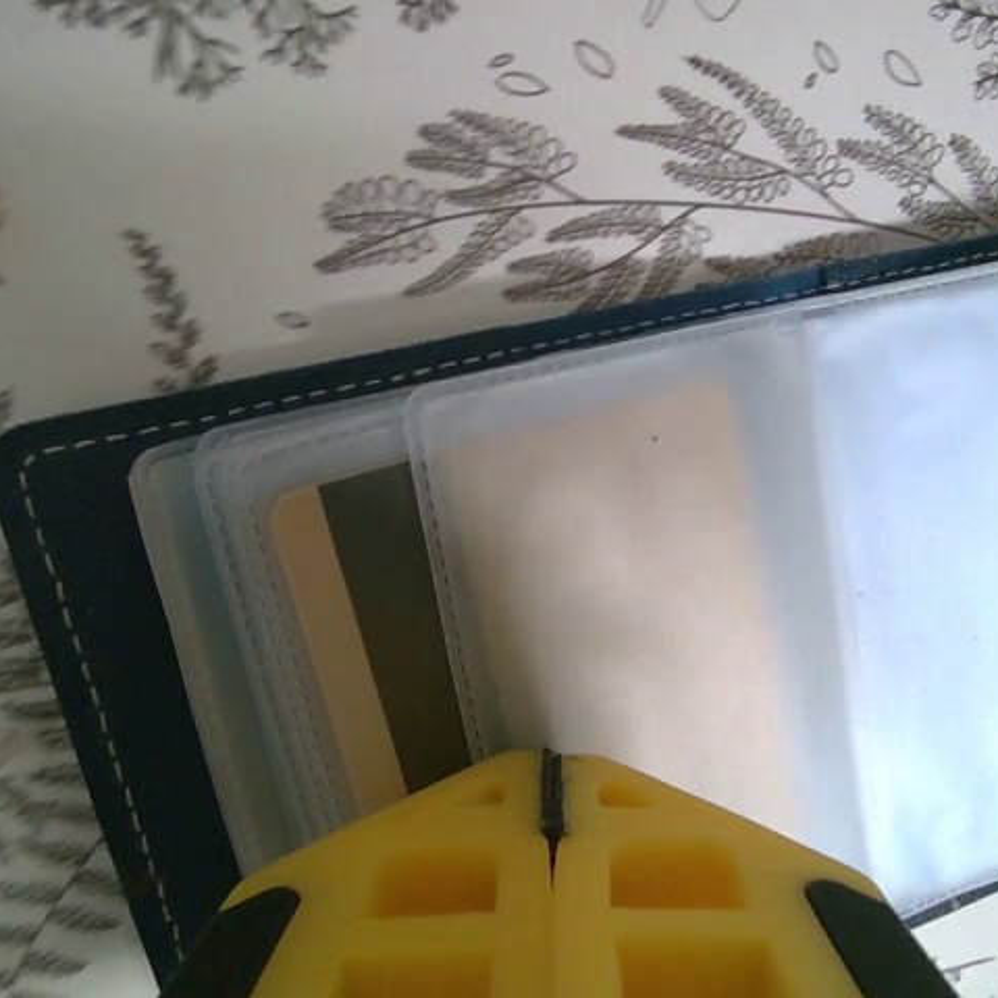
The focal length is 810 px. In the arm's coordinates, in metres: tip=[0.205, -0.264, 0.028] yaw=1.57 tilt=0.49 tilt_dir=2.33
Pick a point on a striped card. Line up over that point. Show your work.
Striped card: pixel (362, 624)
Going straight down, the gripper lands at: (508, 745)
Offset right in the picture ≈ -0.020 m
Offset up in the picture ≈ 0.022 m
Picture right, in the arm's axes = (cos(yaw), sin(yaw)) = (cos(1.57), sin(1.57)) = (0.001, 1.000)
Picture up, in the arm's axes = (-sin(yaw), cos(yaw)) = (-1.000, 0.001)
Move = offset right · picture right + offset up · picture up = -0.020 · (0.001, 1.000) + 0.022 · (-1.000, 0.001) = (-0.022, -0.020) m
Goal = tip + move = (0.205, -0.264) + (-0.022, -0.020) = (0.183, -0.284) m
Distance to move = √((-0.022)² + (-0.020)²) = 0.030 m
Lined up before moving (within 0.02 m)? 0.030 ≥ 0.02, so no
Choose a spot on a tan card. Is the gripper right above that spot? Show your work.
Tan card: pixel (591, 603)
Going straight down, the gripper lands at: (508, 745)
Offset right in the picture ≈ 0.006 m
Offset up in the picture ≈ 0.022 m
Picture right, in the arm's axes = (cos(yaw), sin(yaw)) = (cos(1.57), sin(1.57)) = (0.001, 1.000)
Picture up, in the arm's axes = (-sin(yaw), cos(yaw)) = (-1.000, 0.001)
Move = offset right · picture right + offset up · picture up = 0.006 · (0.001, 1.000) + 0.022 · (-1.000, 0.001) = (-0.022, 0.006) m
Goal = tip + move = (0.205, -0.264) + (-0.022, 0.006) = (0.183, -0.258) m
Distance to move = √((-0.022)² + 0.006²) = 0.023 m
Lined up (within 0.02 m)? 0.023 ≥ 0.02, so no
